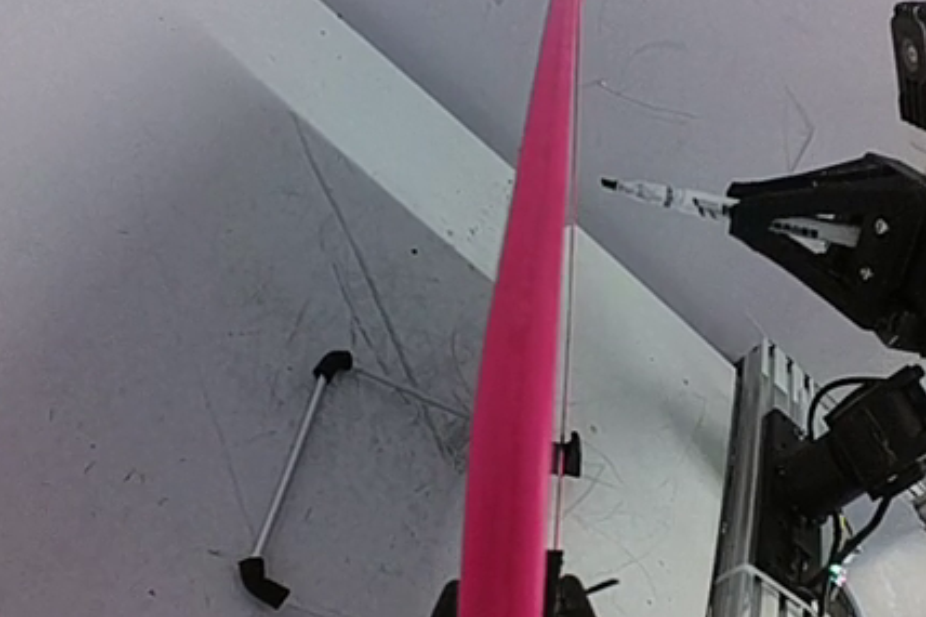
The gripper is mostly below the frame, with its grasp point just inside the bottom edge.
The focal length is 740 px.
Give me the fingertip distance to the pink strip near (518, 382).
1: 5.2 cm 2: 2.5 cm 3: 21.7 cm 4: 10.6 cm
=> 1
